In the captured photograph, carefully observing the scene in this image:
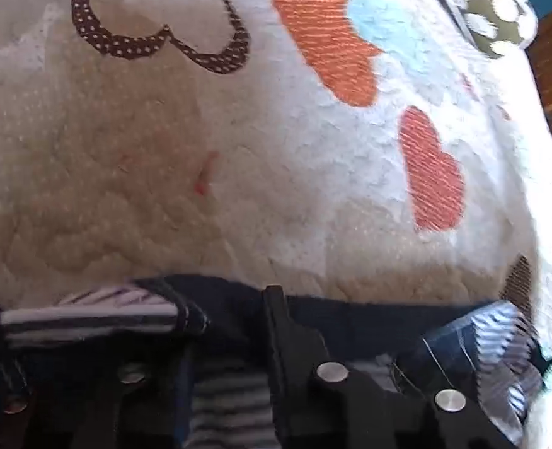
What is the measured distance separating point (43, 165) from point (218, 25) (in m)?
0.12

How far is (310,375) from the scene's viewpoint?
3.13 inches

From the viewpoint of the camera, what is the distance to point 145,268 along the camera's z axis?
0.455ft

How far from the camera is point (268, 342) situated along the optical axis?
0.09 metres

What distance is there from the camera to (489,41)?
41.4cm

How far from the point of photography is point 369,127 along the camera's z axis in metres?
0.23

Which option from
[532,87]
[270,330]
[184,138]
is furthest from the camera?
[532,87]

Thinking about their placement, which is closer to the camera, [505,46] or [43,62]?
[43,62]

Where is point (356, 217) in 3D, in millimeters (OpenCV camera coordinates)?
(44, -3, 206)

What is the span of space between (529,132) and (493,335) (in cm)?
36.1

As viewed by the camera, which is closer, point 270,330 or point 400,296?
point 270,330

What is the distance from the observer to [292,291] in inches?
6.78

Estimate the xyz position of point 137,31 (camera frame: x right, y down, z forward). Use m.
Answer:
(-0.065, -0.092, 0.161)

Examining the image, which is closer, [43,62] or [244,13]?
[43,62]

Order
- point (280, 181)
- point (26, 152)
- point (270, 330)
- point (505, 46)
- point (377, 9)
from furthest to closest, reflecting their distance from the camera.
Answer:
point (505, 46) → point (377, 9) → point (280, 181) → point (26, 152) → point (270, 330)

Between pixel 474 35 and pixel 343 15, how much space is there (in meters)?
0.28

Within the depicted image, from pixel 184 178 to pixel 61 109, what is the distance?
0.06 m

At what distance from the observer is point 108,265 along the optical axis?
0.13m

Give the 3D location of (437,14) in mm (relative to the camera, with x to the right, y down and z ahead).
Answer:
(196, -238, 379)

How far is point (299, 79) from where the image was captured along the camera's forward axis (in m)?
0.21

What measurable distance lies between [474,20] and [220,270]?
0.46m

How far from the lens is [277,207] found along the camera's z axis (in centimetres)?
18.0

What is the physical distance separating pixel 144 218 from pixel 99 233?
0.063 ft
